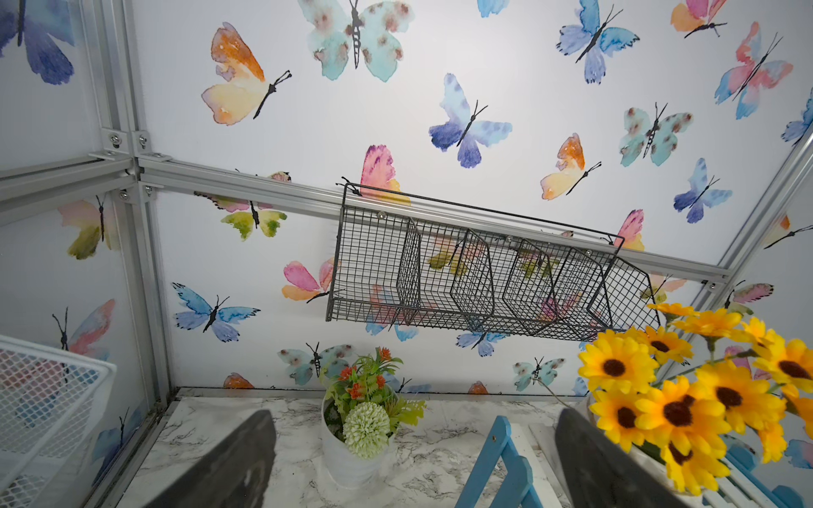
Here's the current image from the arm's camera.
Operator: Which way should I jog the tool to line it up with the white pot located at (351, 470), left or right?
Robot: Left.
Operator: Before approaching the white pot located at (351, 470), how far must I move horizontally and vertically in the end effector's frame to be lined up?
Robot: Left by 3.5 inches / down by 14.8 inches.
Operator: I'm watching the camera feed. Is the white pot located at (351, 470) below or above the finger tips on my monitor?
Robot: Below.
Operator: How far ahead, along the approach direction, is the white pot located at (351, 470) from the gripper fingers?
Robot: Approx. 7.4 inches.
